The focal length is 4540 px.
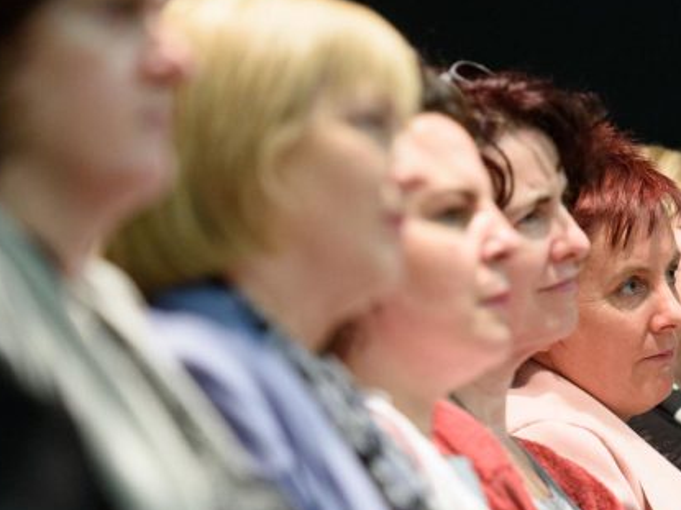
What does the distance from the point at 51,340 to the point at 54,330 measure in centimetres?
1

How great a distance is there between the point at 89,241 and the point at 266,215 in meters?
0.40

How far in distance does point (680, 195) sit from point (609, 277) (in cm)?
26

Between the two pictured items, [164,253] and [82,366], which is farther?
[164,253]

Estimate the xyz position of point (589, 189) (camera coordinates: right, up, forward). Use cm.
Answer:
(29, 8, 521)

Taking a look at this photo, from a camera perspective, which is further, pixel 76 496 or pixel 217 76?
pixel 217 76

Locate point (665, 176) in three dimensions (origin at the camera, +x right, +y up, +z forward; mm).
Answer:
(393, 95, 5483)

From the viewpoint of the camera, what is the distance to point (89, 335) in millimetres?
2854

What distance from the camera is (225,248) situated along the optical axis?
3.41m

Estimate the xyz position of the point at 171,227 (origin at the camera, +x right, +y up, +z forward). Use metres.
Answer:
(-0.13, 0.02, 3.41)

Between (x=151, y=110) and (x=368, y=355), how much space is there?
0.91 m

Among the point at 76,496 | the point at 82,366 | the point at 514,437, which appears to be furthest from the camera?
the point at 514,437

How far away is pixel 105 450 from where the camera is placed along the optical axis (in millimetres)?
2634

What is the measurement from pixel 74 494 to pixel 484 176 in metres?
1.78

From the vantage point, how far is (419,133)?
398 centimetres

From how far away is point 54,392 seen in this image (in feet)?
8.61

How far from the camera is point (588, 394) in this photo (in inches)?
209

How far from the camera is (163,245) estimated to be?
3.41m

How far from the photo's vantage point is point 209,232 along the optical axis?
11.2ft

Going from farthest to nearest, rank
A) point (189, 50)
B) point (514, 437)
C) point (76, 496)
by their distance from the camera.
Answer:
point (514, 437) → point (189, 50) → point (76, 496)

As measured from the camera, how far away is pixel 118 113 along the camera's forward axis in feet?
9.70

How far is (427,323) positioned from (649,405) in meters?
1.50

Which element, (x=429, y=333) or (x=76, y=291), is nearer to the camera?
(x=76, y=291)
